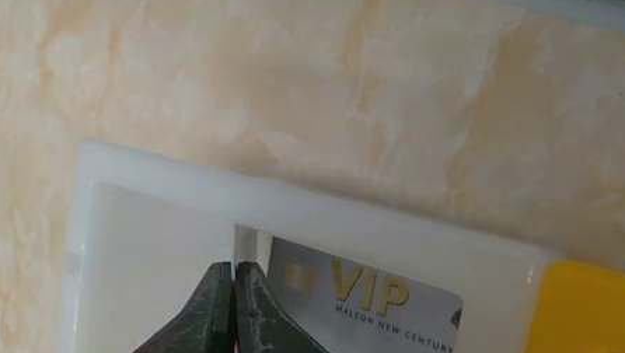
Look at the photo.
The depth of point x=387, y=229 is 5.2 inches.
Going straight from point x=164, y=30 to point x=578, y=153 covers 6.7 inches.
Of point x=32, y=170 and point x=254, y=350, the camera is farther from point x=32, y=170.
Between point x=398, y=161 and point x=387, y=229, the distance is 2.6 inches.
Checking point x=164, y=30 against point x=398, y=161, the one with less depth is point x=398, y=161.
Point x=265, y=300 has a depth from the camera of 4.5 inches.
